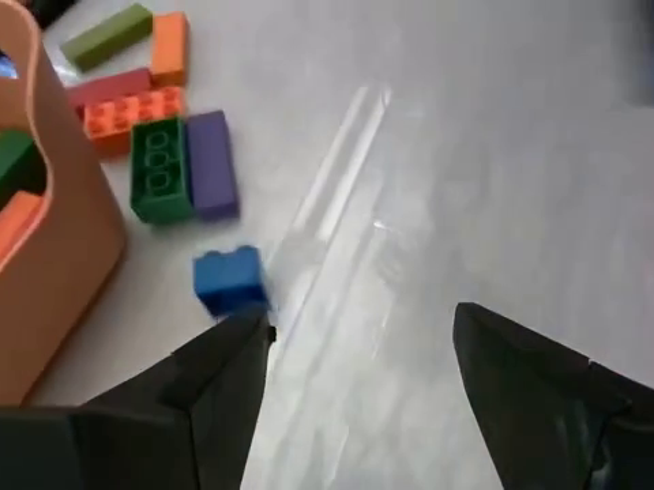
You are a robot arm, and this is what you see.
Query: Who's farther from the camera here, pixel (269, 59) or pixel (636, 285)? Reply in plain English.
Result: pixel (269, 59)
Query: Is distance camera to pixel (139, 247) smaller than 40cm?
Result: Yep
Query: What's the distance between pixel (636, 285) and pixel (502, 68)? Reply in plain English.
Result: I'd say 17.0cm.
